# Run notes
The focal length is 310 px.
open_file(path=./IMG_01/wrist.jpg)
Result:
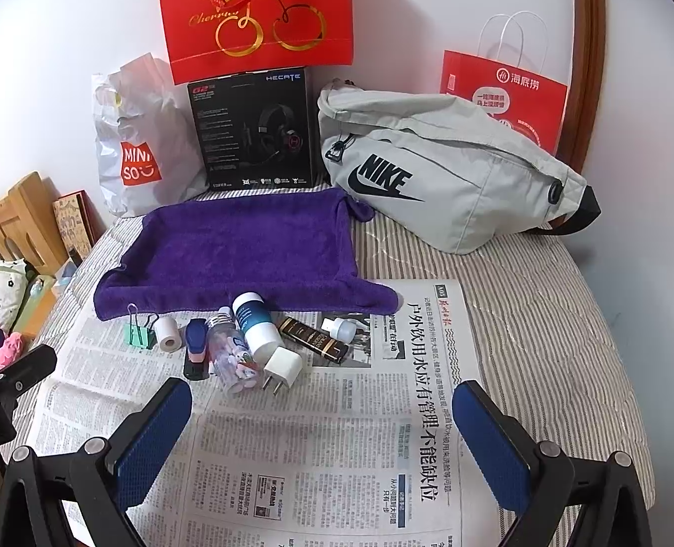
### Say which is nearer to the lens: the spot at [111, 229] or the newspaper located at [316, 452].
the newspaper located at [316, 452]

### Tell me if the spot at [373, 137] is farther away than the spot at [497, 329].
yes

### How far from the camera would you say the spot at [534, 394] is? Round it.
26 cm

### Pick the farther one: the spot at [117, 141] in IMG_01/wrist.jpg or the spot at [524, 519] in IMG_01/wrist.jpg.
the spot at [117, 141] in IMG_01/wrist.jpg

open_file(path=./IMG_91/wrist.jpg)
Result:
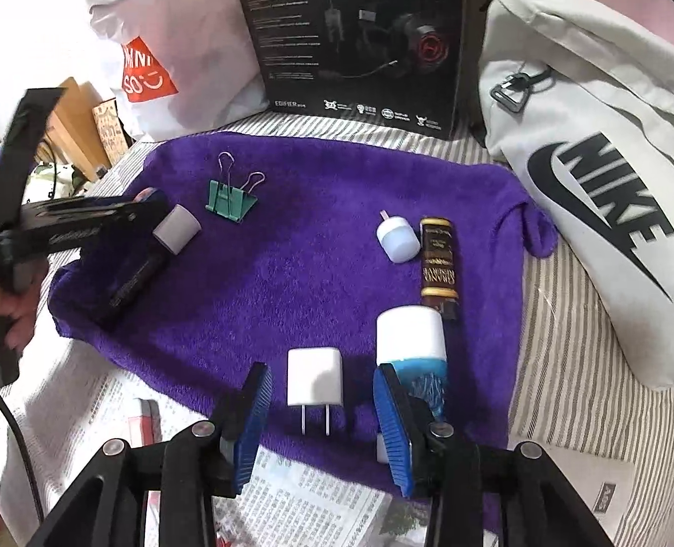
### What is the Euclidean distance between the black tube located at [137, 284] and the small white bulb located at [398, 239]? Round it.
20 cm

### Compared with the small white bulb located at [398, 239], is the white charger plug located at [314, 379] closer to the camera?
yes

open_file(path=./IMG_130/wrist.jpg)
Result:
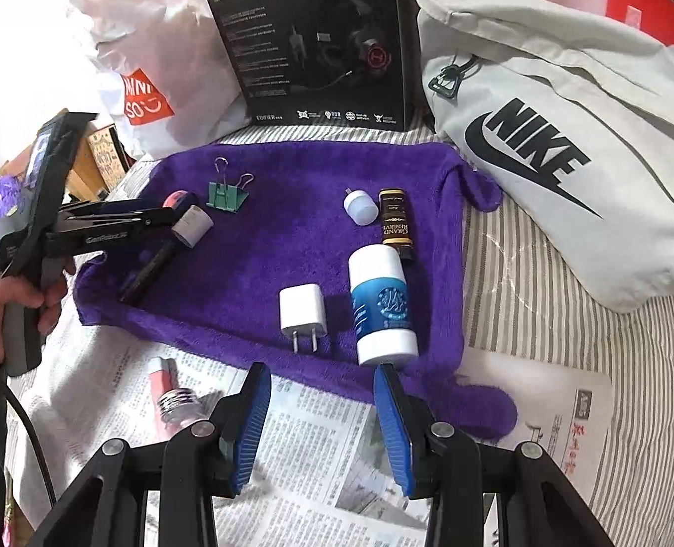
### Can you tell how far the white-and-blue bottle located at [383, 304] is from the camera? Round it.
18 cm

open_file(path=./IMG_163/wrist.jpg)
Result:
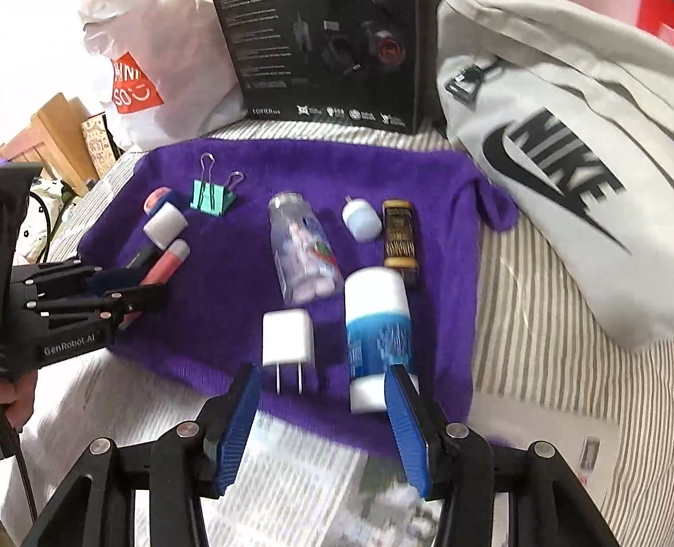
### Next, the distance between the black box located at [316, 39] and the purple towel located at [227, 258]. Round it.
23 cm

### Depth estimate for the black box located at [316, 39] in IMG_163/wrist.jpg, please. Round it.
24 cm

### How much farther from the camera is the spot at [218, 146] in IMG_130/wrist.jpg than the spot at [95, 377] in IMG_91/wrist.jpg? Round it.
13 cm

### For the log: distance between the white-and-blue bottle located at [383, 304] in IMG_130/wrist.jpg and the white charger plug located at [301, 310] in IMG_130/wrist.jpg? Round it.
5 cm

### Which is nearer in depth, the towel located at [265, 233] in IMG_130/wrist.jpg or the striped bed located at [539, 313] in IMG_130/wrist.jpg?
the striped bed

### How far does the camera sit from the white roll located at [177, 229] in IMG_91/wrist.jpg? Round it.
21 cm

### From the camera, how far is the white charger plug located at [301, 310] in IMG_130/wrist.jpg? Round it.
19 cm

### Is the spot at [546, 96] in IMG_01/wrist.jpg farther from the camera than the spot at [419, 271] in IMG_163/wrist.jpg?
yes

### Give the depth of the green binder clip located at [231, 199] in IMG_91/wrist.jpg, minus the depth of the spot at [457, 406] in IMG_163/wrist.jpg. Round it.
11 cm

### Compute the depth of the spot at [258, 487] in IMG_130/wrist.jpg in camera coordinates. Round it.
16 cm

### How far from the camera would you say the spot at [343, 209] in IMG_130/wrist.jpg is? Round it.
27 cm

